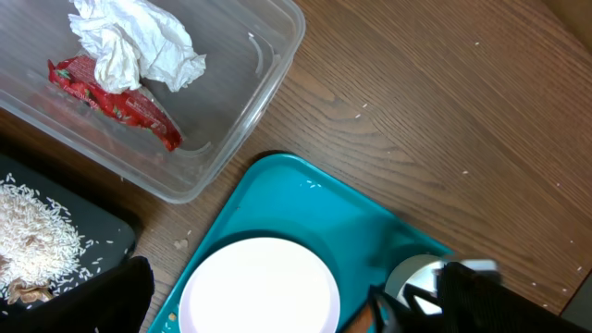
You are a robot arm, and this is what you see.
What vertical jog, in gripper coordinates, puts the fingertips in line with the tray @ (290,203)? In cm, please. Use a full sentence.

The TCP, moving up or down in the gripper's own frame to center on the tray @ (290,203), needs to go 12.5 cm down.

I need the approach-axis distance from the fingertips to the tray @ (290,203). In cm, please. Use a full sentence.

Along where the gripper points, the separation between its tips and the tray @ (290,203) is 23.2 cm.

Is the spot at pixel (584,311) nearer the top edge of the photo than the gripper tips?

No.

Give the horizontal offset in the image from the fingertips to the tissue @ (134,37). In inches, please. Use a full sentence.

The arm's lateral step to align the jaws with the tissue @ (134,37) is 5.8 in to the left.

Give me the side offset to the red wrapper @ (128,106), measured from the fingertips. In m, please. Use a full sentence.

Seen from the wrist camera, the red wrapper @ (128,106) is offset from the fingertips by 0.162 m to the left.

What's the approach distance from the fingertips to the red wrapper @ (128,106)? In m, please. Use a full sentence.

The along-axis distance from the fingertips to the red wrapper @ (128,106) works out to 0.212 m.

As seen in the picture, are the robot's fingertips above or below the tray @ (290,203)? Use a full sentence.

In the picture, the robot's fingertips are below the tray @ (290,203).

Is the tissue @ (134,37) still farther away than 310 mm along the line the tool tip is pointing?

No

